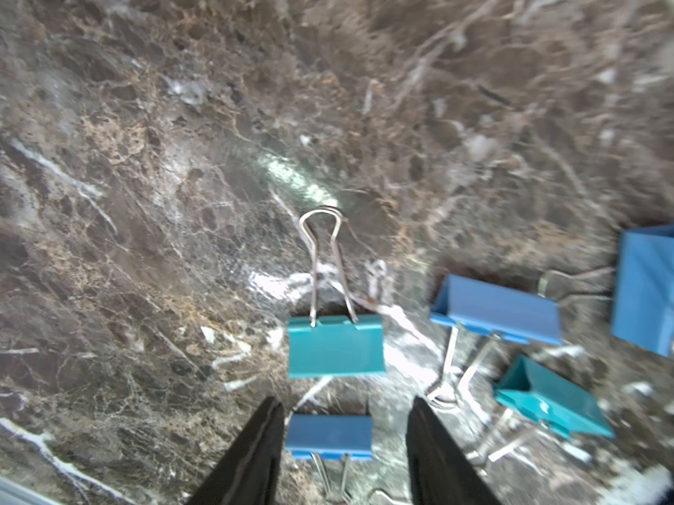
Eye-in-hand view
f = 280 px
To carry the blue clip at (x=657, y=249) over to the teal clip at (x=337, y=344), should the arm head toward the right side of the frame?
no
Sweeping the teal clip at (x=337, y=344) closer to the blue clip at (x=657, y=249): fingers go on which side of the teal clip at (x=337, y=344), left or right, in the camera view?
left
